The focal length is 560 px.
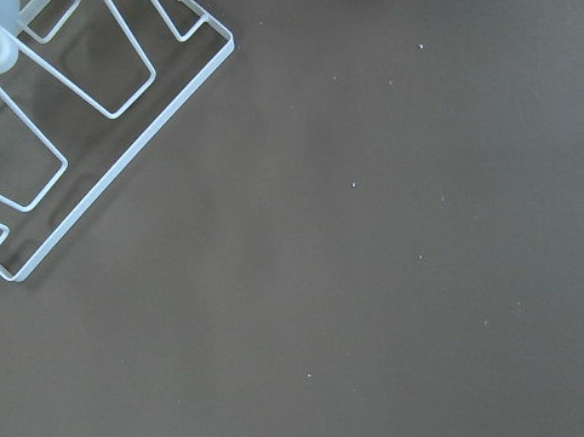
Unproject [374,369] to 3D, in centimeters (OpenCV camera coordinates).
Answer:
(5.5, 10.0, 37.3)

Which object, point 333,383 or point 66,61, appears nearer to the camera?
point 333,383

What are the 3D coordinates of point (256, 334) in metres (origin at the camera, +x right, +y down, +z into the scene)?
(-0.024, 0.078, 0.375)

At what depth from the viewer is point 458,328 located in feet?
1.24

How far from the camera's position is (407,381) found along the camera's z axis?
373mm

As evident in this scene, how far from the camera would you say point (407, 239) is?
1.272 ft

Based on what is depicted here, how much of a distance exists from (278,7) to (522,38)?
17.4 centimetres

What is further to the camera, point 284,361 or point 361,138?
point 361,138

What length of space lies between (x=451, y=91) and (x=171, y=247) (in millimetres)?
223

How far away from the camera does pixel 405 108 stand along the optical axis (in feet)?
1.32

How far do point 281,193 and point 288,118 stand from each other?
54 millimetres

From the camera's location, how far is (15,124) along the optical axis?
1.290 feet

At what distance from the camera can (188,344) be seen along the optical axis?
373mm

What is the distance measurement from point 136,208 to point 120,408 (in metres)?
0.14

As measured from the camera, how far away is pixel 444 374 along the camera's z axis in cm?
37.4

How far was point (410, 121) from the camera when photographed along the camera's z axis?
15.79 inches
